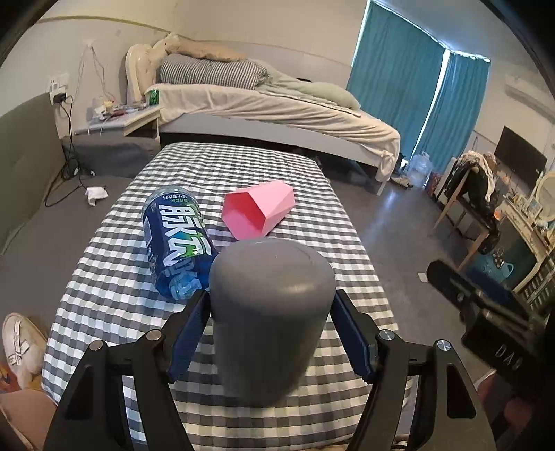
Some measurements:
Tell me the distance from the camera to point (x=349, y=335).
[A] 8.5 centimeters
[B] 12.8 centimeters
A

Tell me the distance from the camera to the grey-checked tablecloth at (x=104, y=288).
[A] 9.6 centimeters
[B] 17.2 centimeters
B

Tell me the distance from the camera to point (x=201, y=202).
[A] 119.1 centimeters
[B] 48.3 centimeters
[C] 30.7 centimeters
[D] 75.8 centimeters
C

Tell me the distance from the camera to the matte grey cylindrical cup at (x=272, y=312).
[A] 6.1 centimeters
[B] 8.5 centimeters
B

Tell me the distance from the camera to point (x=313, y=396).
[A] 14.3 centimeters
[B] 7.9 centimeters
A

